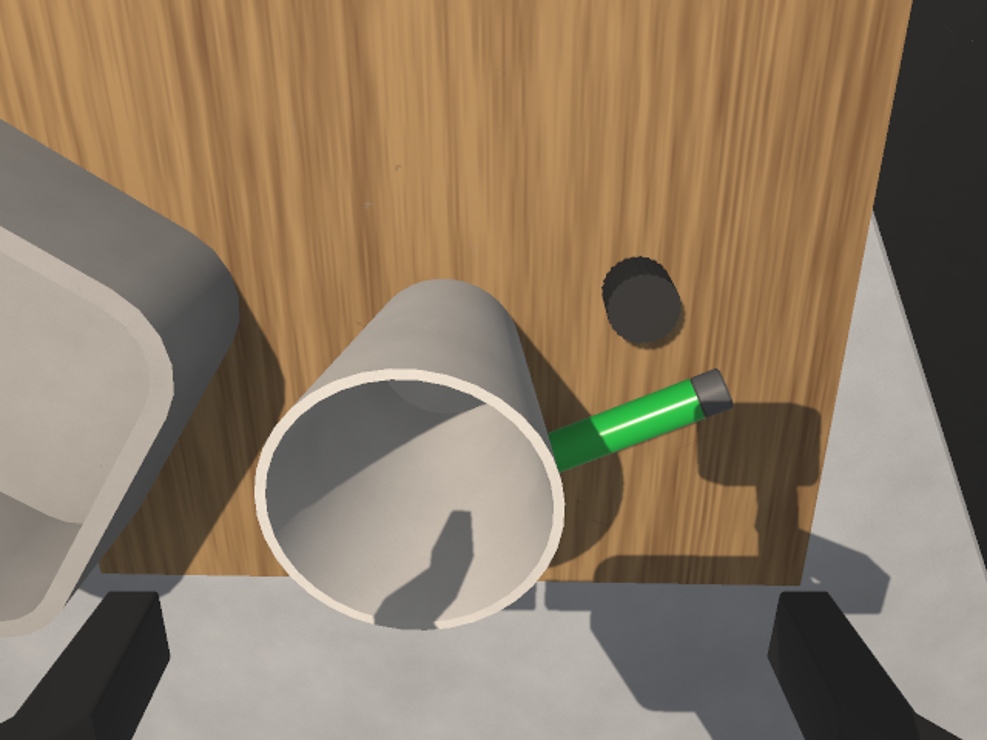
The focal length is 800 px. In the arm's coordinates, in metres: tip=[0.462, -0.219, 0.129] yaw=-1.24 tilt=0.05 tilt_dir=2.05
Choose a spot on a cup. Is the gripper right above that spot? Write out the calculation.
Cup: at (417, 467)
Spot straight below the gripper: (503, 252)
Offset right in the picture ≈ -0.030 m
Offset up in the picture ≈ -0.071 m
Picture right, in the arm's axes = (cos(yaw), sin(yaw)) = (cos(-1.24), sin(-1.24)) = (0.325, -0.946)
Picture up, in the arm's axes = (-sin(yaw), cos(yaw)) = (0.946, 0.325)
Move = offset right × picture right + offset up × picture up = -0.030 × (0.325, -0.946) + (-0.071) × (0.946, 0.325) = (-0.077, 0.005) m
Goal = tip + move = (0.462, -0.219) + (-0.077, 0.005) = (0.385, -0.214) m
Length of the move = √((-0.077)² + 0.005²) = 0.077 m
Lined up (within 0.02 m)? 0.077 ≥ 0.02, so no
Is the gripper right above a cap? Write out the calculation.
Cap: at (640, 299)
Spot straight below the gripper: (503, 252)
Offset right in the picture ≈ 0.050 m
Offset up in the picture ≈ -0.010 m
Picture right, in the arm's axes = (cos(yaw), sin(yaw)) = (cos(-1.24), sin(-1.24)) = (0.325, -0.946)
Picture up, in the arm's axes = (-sin(yaw), cos(yaw)) = (0.946, 0.325)
Move = offset right × picture right + offset up × picture up = 0.050 × (0.325, -0.946) + (-0.010) × (0.946, 0.325) = (0.007, -0.051) m
Goal = tip + move = (0.462, -0.219) + (0.007, -0.051) = (0.469, -0.270) m
Length of the move = √(0.007² + (-0.051)²) = 0.051 m
Lined up (within 0.02 m)? 0.051 ≥ 0.02, so no
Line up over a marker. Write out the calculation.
Marker: at (640, 420)
Spot straight below the gripper: (503, 252)
Offset right in the picture ≈ 0.056 m
Offset up in the picture ≈ -0.062 m
Picture right, in the arm's axes = (cos(yaw), sin(yaw)) = (cos(-1.24), sin(-1.24)) = (0.325, -0.946)
Picture up, in the arm's axes = (-sin(yaw), cos(yaw)) = (0.946, 0.325)
Move = offset right × picture right + offset up × picture up = 0.056 × (0.325, -0.946) + (-0.062) × (0.946, 0.325) = (-0.040, -0.073) m
Goal = tip + move = (0.462, -0.219) + (-0.040, -0.073) = (0.422, -0.292) m
Length of the move = √((-0.040)² + (-0.073)²) = 0.083 m
Already lined up (within 0.02 m)? 0.083 ≥ 0.02, so no
